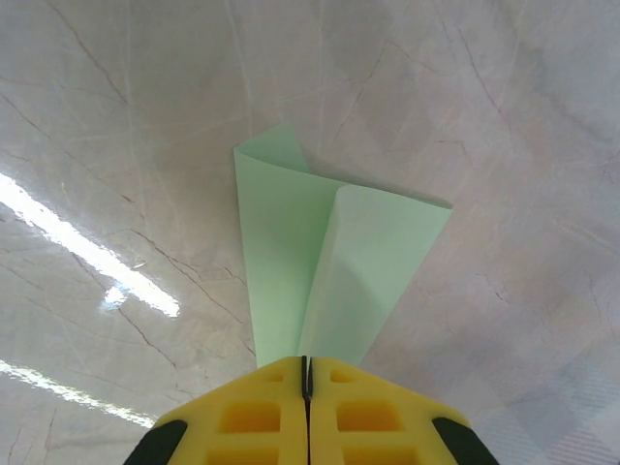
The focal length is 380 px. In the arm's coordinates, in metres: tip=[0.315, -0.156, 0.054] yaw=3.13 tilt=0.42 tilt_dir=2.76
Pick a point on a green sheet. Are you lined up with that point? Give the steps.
Green sheet: pixel (334, 249)
Spot straight below the gripper: (262, 284)
Error right in the image ≈ 0.024 m
Error up in the image ≈ 0.008 m
Image right, in the arm's axes = (cos(yaw), sin(yaw)) = (cos(3.13), sin(3.13)) = (-1.000, 0.012)
Image up, in the arm's axes = (-sin(yaw), cos(yaw)) = (-0.012, -1.000)
Move = error right × image right + error up × image up = 0.024 × (-1.000, 0.012) + 0.008 × (-0.012, -1.000) = (-0.024, -0.008) m
New position = tip + move = (0.315, -0.156) + (-0.024, -0.008) = (0.291, -0.164) m
Length of the move = √((-0.024)² + (-0.008)²) = 0.025 m
Lined up (within 0.02 m)? 0.025 ≥ 0.02, so no
